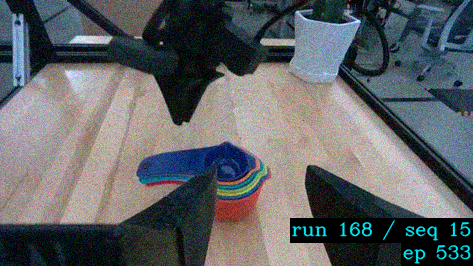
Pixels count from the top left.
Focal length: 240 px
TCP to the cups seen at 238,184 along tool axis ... 0.125 metres.
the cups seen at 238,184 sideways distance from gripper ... Left: 0.010 metres.
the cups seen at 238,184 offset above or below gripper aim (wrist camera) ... Down: 0.084 metres.
